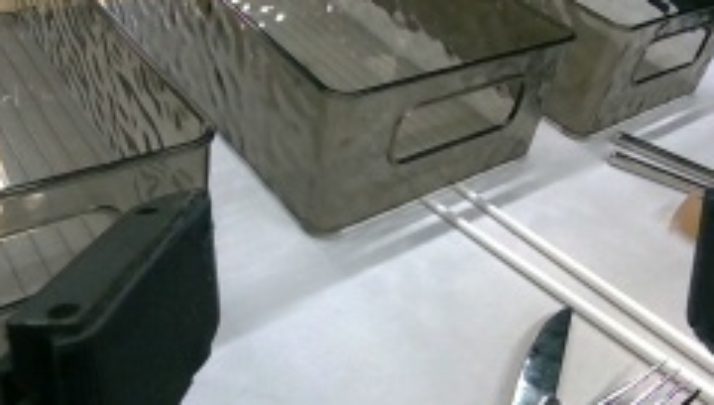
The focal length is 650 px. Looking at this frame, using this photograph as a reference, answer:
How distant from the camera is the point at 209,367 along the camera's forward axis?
23.7 centimetres

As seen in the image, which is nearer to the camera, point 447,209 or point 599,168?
point 447,209

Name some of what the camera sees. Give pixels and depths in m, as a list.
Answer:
- knife [534, 373]: 0.243 m

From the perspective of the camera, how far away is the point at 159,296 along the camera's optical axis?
0.240 ft

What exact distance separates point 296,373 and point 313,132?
93 millimetres

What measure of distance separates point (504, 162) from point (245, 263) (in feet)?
0.516

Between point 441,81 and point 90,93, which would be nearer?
point 441,81

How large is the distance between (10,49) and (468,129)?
0.860 feet

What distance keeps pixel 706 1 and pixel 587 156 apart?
169 millimetres

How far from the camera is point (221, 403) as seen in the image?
0.745 feet

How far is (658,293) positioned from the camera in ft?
0.965

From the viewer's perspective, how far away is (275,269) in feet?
0.906

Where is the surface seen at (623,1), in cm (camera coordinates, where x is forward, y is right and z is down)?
(48.4, 20.8, -15.7)

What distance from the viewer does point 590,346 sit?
0.266 metres

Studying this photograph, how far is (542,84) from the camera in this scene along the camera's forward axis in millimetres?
324

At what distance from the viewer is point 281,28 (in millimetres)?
437

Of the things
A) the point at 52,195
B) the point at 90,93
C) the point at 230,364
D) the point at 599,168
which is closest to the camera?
the point at 52,195

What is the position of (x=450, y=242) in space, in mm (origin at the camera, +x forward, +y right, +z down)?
(303, 45, 19)
